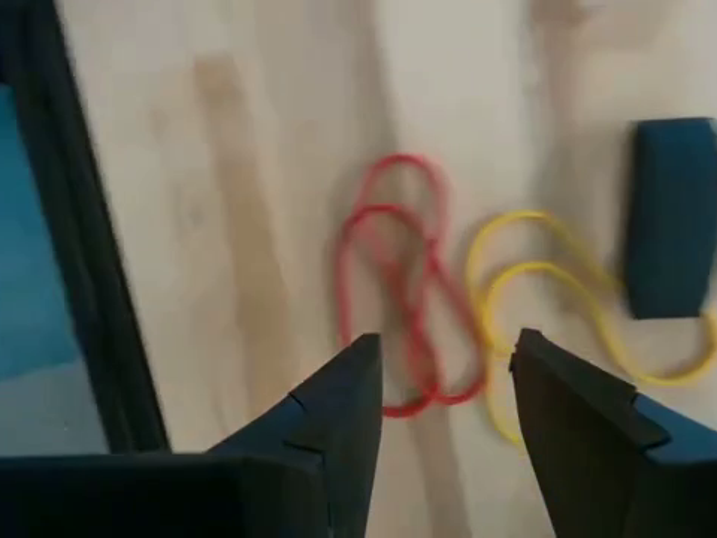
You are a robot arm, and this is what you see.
How far away from the viewer does the point at <432, 365> sit, in centimetres?
around 15.1 centimeters

How far away from the viewer does the point at <333, 103> sit, in centimetres?
around 14.5 centimeters

How far away from the viewer does the point at <584, 195> sit, in centimetres?
around 13.6 centimeters

How far away from the viewer does the point at <344, 365> sit, in centimetres?
around 8.4 centimeters

How far away from the viewer does the point at <647, 175> sit, in centimetres?
around 12.4 centimeters

How far away from the viewer does the point at <534, 212> sit, in centimetres?
around 13.9 centimeters

Tell me the distance from the viewpoint to the point at <637, 126>. (in centimetres)
around 12.9 centimeters

If I drew a straight line from the point at <637, 126> to the point at <584, 195>, how long would it be, in centimetres?
around 2.3 centimeters

